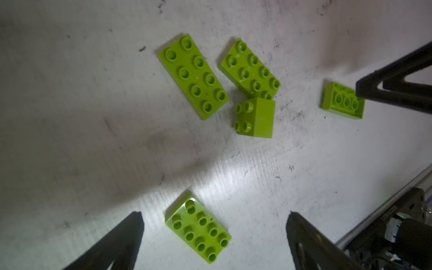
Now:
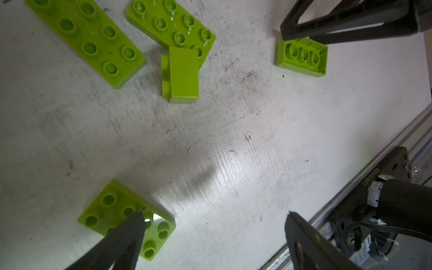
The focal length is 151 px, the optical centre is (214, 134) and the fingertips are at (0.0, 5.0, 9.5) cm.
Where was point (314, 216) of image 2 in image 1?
[337, 243]
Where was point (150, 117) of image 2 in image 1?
[222, 144]
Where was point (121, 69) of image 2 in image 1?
[214, 108]
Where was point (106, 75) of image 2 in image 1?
[203, 112]
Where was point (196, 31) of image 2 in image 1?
[267, 79]
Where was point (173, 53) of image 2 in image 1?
[259, 102]
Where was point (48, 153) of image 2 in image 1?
[149, 166]
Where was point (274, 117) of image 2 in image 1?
[314, 152]
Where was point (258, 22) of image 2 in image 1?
[310, 71]
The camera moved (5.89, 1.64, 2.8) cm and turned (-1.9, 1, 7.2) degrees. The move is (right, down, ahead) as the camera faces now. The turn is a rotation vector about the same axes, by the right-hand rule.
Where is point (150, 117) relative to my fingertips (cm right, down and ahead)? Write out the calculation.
Same point in image 1: (222, 144)
Lens distortion: small
Without the rotation = (222, 144) rotated by (1.9, -1, -7.2) degrees = (220, 138)
Disparity in x = 220 − 150 = 70 px
Pixels from centre = 220 − 214 = 6 px
Depth = (focal length × move right − pixels from centre × move ahead) / disparity = (151 × 5.89 − 6 × 2.8) / 70 = (889.39 − 16.8) / 70 = 872.59 / 70 = 12.5 cm
Right of the camera = (x − centre x) × depth / focal length = (150 − 214) × 12.5 / 151 = -5.3 cm
Down from the camera = (y − centre y) × depth / focal length = (117 − 134) × 12.5 / 151 = -1.4 cm
From the fingertips = (right, down, depth) − fingertips = (-5.3, -1.4, 12.5) − (0.0, 5.0, 9.5) = (-5.3, -6.4, 3.0) cm
If I closed now, would that point be between the fingertips? no
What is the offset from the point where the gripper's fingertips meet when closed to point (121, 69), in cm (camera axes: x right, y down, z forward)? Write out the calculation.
Same point in image 1: (214, 108)
Lens distortion: small
Without the rotation = (214, 108) rotated by (1.9, -1, -7.2) degrees = (208, 103)
Disparity in x = 208 − 121 = 87 px
Pixels from centre = 208 − 214 = -6 px
Depth = (focal length × move right − pixels from centre × move ahead) / disparity = (151 × 5.89 − (-6) × 2.8) / 87 = (889.39 − (-16.8)) / 87 = 906.19 / 87 = 10.4 cm
Right of the camera ≈ -6.5 cm
Down from the camera ≈ -4.2 cm
From the fingertips = (right, down, depth) − fingertips = (-6.5, -4.2, 10.4) − (0.0, 5.0, 9.5) = (-6.5, -9.2, 0.9) cm
If I closed now, would that point be between the fingertips? no
